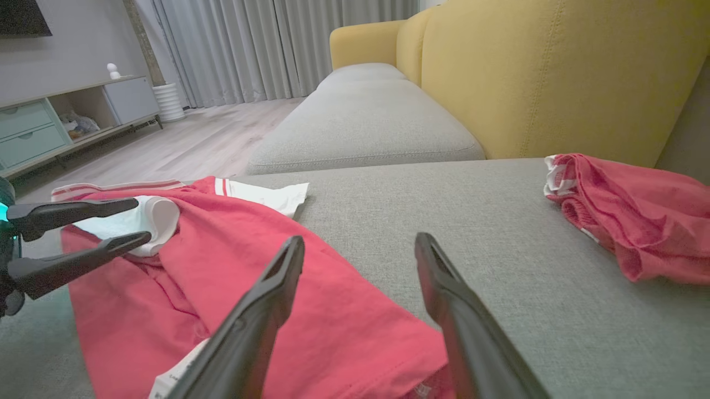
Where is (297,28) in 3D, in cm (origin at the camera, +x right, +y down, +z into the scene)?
(-64.9, -215.6, 301.1)

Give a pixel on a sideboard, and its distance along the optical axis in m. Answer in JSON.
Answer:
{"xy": [56, 122], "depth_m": 1.668}

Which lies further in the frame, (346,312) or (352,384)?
(346,312)

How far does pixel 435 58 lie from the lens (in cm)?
107.3

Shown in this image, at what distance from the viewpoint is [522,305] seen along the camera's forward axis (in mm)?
184

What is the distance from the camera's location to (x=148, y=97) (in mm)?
2435

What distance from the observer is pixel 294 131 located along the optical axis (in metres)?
0.686

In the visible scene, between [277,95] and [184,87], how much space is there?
1162 mm

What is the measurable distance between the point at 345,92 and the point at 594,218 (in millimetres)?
1032

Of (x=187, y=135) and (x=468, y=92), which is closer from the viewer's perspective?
(x=468, y=92)

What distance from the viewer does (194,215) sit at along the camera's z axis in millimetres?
241

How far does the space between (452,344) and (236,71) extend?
3966mm

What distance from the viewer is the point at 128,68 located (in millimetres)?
2565

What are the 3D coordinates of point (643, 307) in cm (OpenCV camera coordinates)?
(19.2, 5.8, 17.4)

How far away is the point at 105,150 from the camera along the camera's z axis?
217.5 centimetres

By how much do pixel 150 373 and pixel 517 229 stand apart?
290 mm

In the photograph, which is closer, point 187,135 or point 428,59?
point 428,59

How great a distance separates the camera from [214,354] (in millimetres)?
62
